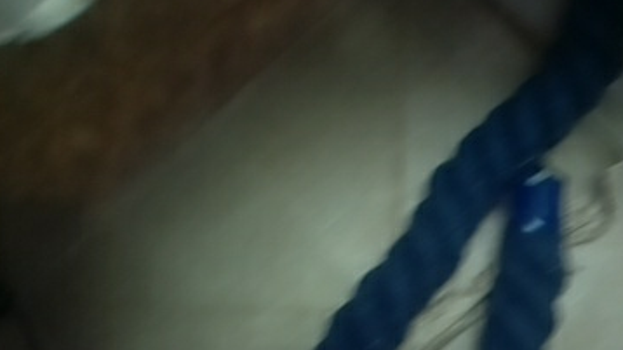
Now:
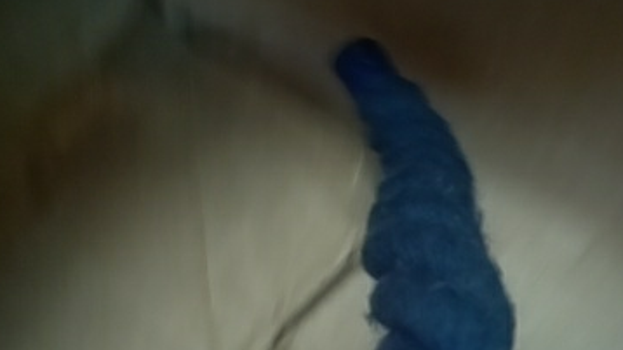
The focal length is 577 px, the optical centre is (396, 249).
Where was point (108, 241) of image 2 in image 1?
[292, 150]
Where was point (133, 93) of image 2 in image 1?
out of view
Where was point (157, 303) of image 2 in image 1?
[339, 230]
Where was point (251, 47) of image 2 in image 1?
out of view
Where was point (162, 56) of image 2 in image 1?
out of view
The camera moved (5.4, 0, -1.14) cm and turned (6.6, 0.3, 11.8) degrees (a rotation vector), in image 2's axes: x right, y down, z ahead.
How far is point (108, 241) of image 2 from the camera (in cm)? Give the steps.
Same point in image 1: (292, 150)
Lens distortion: small
Without the rotation = (292, 150) rotated by (-6.6, -0.3, -11.8) degrees = (279, 240)
Disparity in x = 279 - 108 = 171 px
Pixels from centre = 279 - 396 = -117 px
Depth = (focal length · move right - pixels from centre · move ahead) / disparity = (577 · 5.4 - (-117) · (-1.14)) / 171 = (3115.8 - 133.38) / 171 = 2982.42 / 171 = 17.4 cm
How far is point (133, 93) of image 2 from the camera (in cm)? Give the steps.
Same point in image 1: out of view, so can't triangulate
Depth ≈ 18.0 cm
